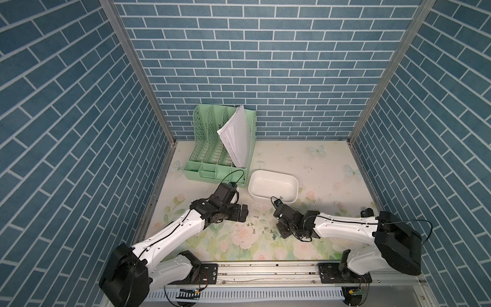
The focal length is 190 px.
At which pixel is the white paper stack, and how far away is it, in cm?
(235, 134), 92.3 cm
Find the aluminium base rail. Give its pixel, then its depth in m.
(296, 284), 0.734 m
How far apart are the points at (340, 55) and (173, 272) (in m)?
1.07
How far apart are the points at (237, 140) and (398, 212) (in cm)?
83.5
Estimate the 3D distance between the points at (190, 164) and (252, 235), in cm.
49.8
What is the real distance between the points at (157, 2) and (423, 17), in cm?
103.0
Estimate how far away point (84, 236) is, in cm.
61.2
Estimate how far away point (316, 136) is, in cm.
126.7
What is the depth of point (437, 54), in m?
0.69
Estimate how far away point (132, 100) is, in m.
0.88
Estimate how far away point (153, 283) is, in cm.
47.2
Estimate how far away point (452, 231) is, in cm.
63.5
